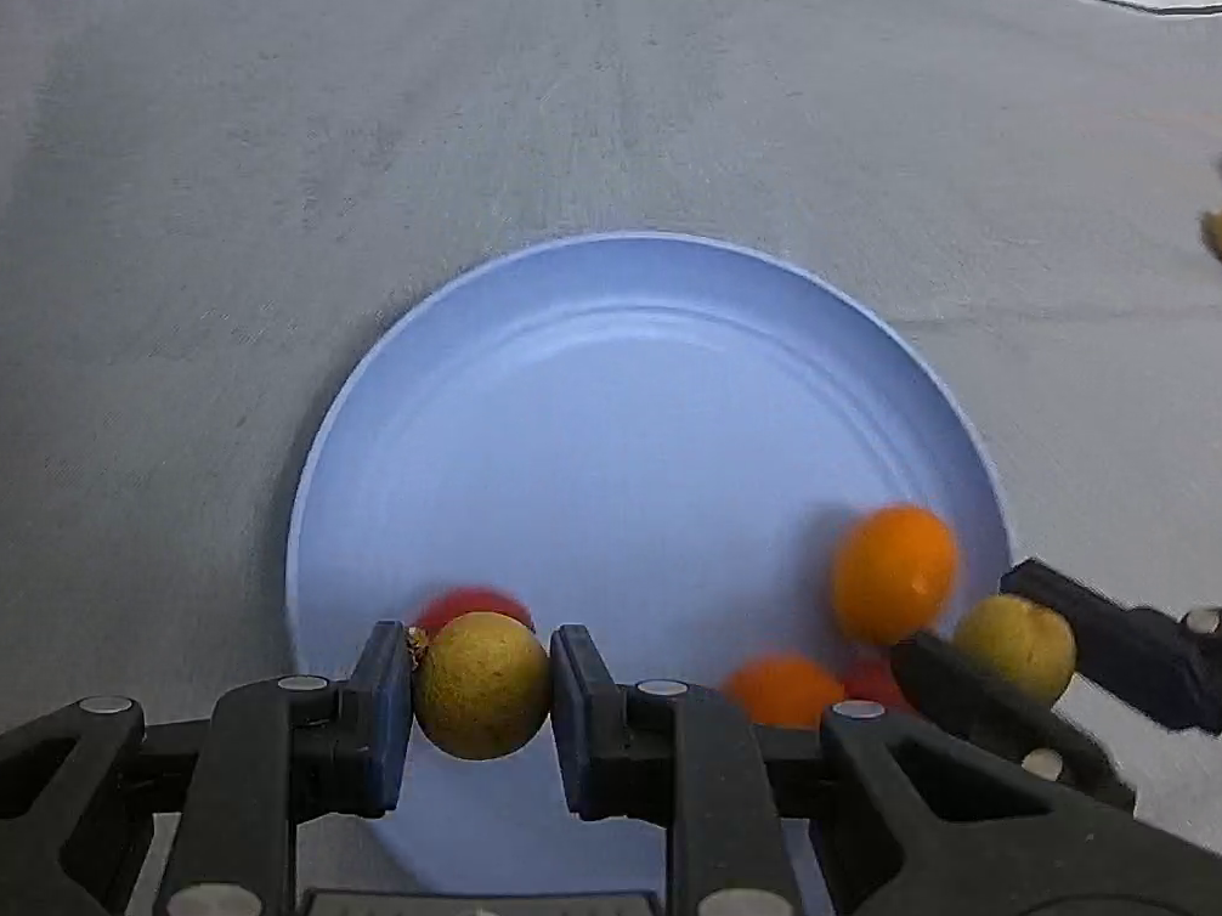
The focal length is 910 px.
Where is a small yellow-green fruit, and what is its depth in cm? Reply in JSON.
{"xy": [481, 683], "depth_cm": 13.1}
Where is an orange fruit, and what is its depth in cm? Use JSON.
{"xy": [894, 571], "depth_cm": 21.0}
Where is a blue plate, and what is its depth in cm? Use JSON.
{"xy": [633, 393], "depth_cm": 24.9}
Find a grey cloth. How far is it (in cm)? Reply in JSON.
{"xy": [26, 344], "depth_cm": 25.6}
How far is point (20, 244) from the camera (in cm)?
27.1
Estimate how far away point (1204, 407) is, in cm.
26.6
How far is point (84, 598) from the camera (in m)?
0.224
